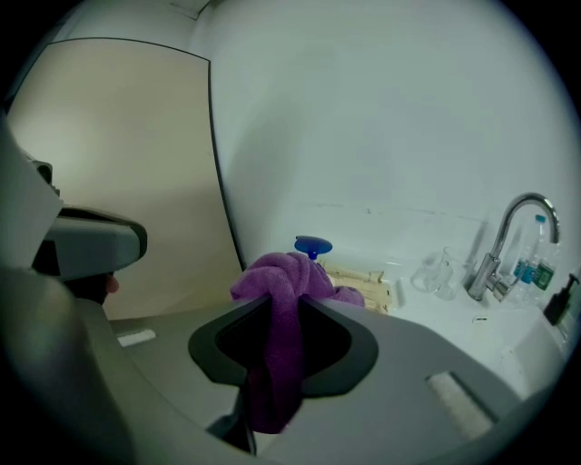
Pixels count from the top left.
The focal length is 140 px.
Q1. How much more remote from the camera is the spot at x=218, y=178 than the spot at x=196, y=157?
a) 0.101 m b) 0.185 m
A1. a)

Q2. Between the spot at x=381, y=205 and the spot at x=260, y=126, which is at greater depth?
a) the spot at x=381, y=205 b) the spot at x=260, y=126
A2. b)

Q3. Estimate the distance from the camera to the spot at x=363, y=127.
a) 0.253 m b) 0.732 m c) 0.431 m
A3. a)

Q4. The spot at x=261, y=263 is it farther from camera than the spot at x=172, y=297?
a) No b) Yes
A4. a)

Q5. Estimate how far the spot at x=363, y=127 lies from the spot at x=172, y=297 in the physical scene.
a) 0.458 m b) 0.765 m c) 1.277 m
A5. b)

Q6. Measure how far the spot at x=196, y=157 and the spot at x=260, y=126 are from each other.
a) 0.102 m b) 0.287 m c) 0.171 m
A6. b)

Q7. Please determine how far apart the spot at x=218, y=178 and the spot at x=261, y=263 are.
a) 1.005 m b) 0.585 m c) 1.729 m
A7. b)

